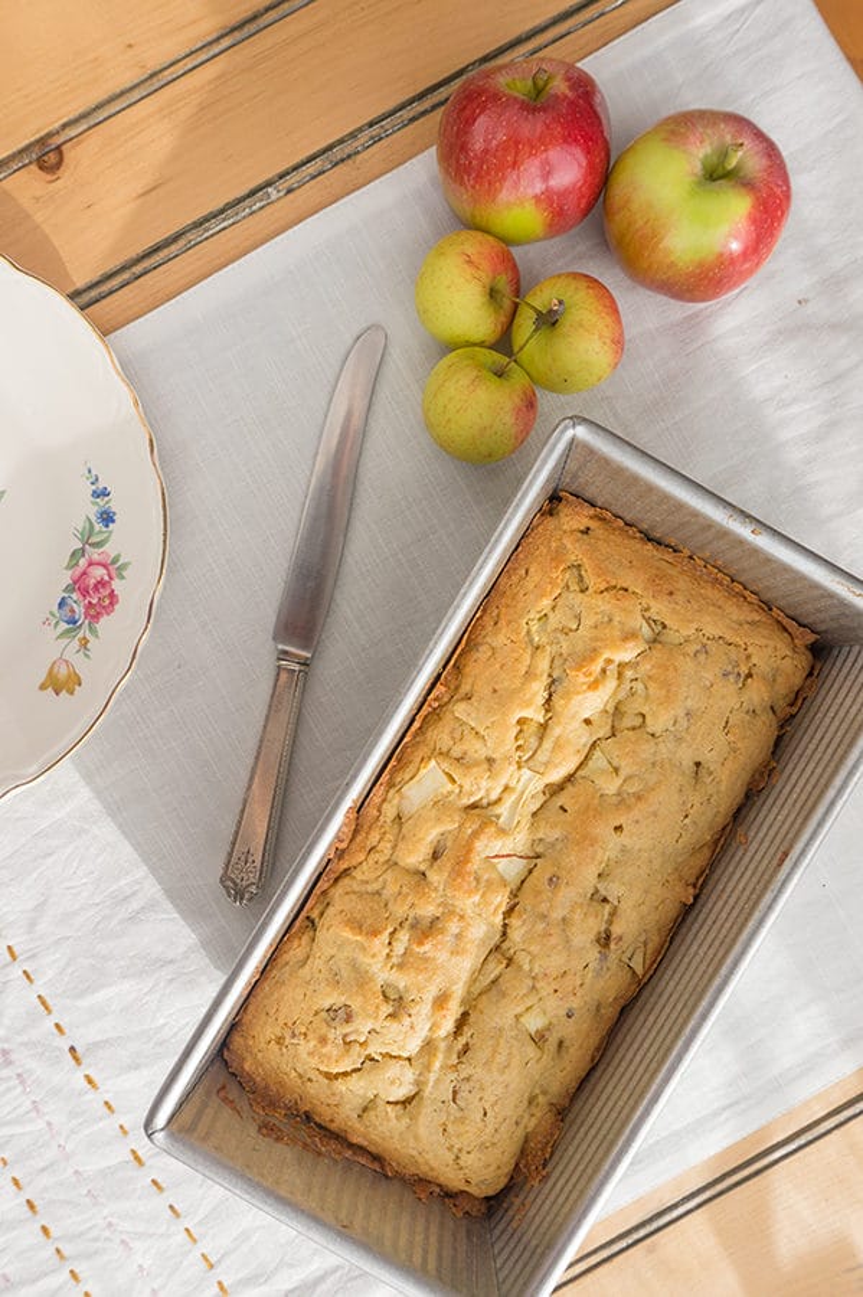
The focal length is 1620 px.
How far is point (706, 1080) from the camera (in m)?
0.594
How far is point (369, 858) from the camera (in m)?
0.524
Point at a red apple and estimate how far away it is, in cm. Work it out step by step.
Position in the image: (696, 203)
Endpoints: (638, 283), (755, 126)
Span in the image = sqrt((755 - 638)**2 + (283 - 126)**2) = 196 px
Actual span ~ 6.7 cm
Distance from the camera = focal length * actual span / span in the image = 1620 * 6.7 / 196 = 55.4 cm
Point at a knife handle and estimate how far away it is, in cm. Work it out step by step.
Position in the image: (265, 789)
Endpoints: (237, 904), (294, 662)
Span in the image = sqrt((294 - 237)**2 + (904 - 662)**2) = 249 px
Actual span ~ 8.9 cm
Distance from the camera = focal length * actual span / span in the image = 1620 * 8.9 / 249 = 57.9 cm
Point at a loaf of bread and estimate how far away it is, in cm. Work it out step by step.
Position in the image: (525, 853)
Endpoints: (346, 1147), (698, 565)
Span in the image = sqrt((698 - 346)**2 + (1147 - 565)**2) = 680 px
Actual span ~ 22.0 cm
Distance from the camera = focal length * actual span / span in the image = 1620 * 22.0 / 680 = 52.4 cm
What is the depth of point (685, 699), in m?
0.526
